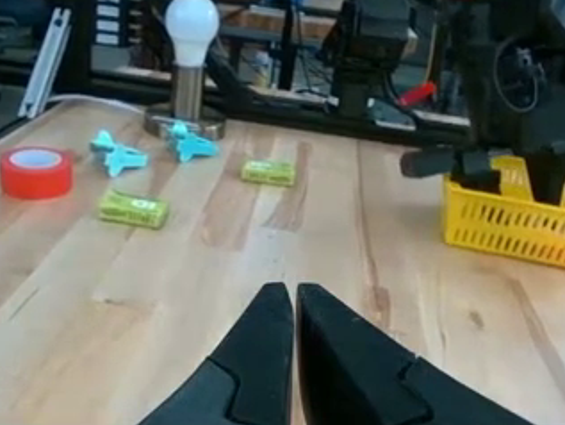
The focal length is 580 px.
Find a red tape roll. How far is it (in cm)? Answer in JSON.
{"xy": [34, 168], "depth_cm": 48.2}
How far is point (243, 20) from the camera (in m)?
1.759
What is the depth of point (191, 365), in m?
0.328
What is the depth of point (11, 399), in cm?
28.9
